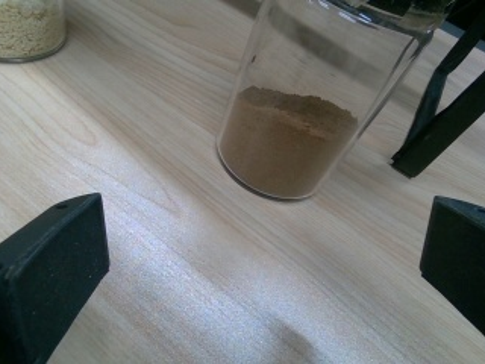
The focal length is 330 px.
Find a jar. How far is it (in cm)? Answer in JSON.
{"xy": [332, 52], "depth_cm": 10.3}
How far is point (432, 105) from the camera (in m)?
0.258
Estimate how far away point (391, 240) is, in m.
0.155
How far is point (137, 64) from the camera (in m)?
0.190
